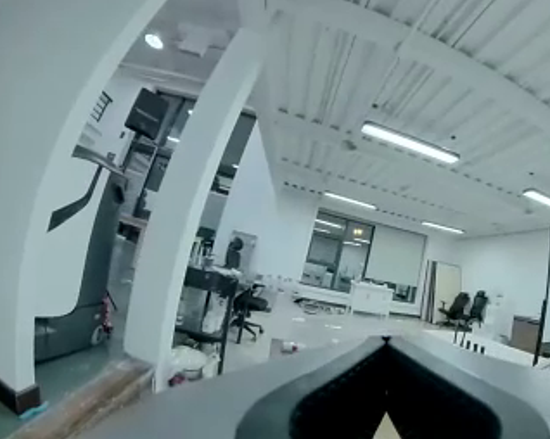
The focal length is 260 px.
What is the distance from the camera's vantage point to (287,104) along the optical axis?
10.380ft

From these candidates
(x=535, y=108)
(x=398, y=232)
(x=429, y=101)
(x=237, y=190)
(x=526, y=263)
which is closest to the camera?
(x=535, y=108)

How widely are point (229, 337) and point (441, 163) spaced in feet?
12.02

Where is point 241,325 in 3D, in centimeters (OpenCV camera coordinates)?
(-43.3, 120.9, 305.9)

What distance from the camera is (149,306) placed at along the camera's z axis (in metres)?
1.59

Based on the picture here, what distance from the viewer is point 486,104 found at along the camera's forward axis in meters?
1.72

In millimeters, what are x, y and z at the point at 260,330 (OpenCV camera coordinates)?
(-254, 1469, 3488)

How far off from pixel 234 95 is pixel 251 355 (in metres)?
2.45

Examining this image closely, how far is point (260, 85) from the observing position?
2.50m

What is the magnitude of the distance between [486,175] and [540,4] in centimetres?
275.5

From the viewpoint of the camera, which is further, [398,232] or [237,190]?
[237,190]

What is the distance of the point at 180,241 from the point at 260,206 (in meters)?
4.98

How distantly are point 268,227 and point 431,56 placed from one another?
17.685ft

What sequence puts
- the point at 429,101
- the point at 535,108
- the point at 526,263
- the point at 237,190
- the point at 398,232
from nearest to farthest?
the point at 535,108
the point at 429,101
the point at 526,263
the point at 398,232
the point at 237,190

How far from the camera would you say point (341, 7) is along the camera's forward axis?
147.1 cm

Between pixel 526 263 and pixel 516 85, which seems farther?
pixel 526 263

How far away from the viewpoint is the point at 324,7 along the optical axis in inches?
58.20

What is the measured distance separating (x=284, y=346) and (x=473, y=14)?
2.23 m

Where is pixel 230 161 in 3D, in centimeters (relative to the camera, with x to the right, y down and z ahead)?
(-122.5, -154.3, 735.3)

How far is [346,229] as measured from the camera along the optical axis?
555.6 cm

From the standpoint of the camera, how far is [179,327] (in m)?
2.21

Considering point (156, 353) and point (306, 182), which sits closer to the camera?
point (156, 353)

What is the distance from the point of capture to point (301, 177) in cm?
502.3
